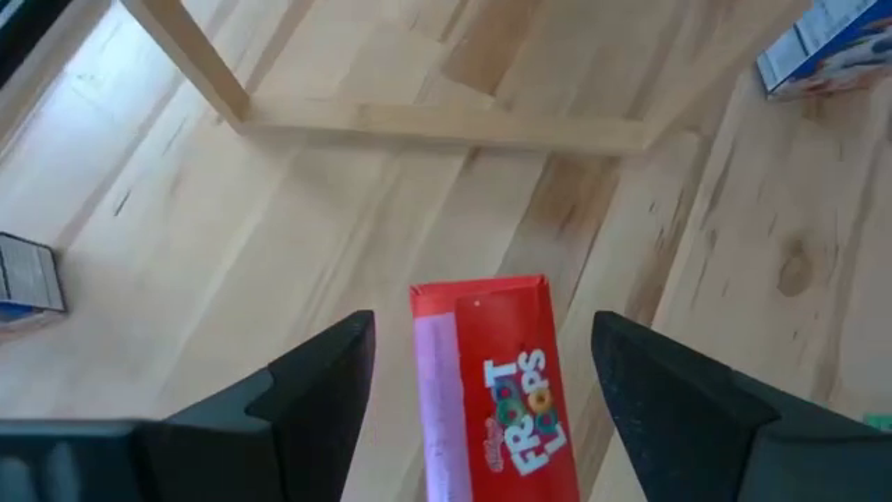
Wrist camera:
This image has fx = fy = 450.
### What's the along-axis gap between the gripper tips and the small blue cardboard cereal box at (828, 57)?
roughly 163 mm

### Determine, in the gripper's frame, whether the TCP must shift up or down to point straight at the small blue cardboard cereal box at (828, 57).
up

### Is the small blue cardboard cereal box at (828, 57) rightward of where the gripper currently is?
yes

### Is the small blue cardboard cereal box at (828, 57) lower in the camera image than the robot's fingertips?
no

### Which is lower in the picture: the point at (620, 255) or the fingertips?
the fingertips

